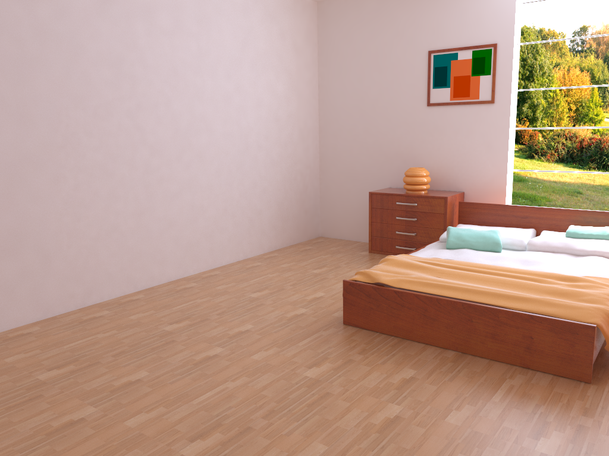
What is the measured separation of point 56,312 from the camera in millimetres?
3670

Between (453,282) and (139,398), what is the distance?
6.05 ft

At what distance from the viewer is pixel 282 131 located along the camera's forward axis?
5.45 m

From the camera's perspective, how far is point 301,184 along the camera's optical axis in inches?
228

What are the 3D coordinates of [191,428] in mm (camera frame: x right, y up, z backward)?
(-483, -855, -2248)

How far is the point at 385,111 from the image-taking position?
17.8 ft

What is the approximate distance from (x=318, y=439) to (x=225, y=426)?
0.41m

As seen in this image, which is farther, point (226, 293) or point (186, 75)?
point (186, 75)

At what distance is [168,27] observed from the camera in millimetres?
4192

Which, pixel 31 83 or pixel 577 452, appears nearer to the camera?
pixel 577 452

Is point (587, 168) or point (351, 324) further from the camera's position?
point (587, 168)

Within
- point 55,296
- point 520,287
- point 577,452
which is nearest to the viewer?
point 577,452

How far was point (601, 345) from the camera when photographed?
2760 mm

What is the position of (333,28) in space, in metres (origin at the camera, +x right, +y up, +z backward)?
(0.31, 2.13, -5.63)

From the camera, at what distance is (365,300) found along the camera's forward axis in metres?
3.27

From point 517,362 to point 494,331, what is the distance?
192 millimetres

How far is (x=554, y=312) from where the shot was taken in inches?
105

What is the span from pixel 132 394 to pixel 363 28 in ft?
14.1

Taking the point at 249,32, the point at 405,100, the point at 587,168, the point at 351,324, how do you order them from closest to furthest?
1. the point at 351,324
2. the point at 249,32
3. the point at 405,100
4. the point at 587,168

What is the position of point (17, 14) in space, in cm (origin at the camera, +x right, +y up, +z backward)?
(-179, 133, -328)

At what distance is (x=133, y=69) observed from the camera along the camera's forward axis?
3.98 m

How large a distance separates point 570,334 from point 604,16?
16.0ft

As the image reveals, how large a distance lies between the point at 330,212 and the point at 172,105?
2.36m
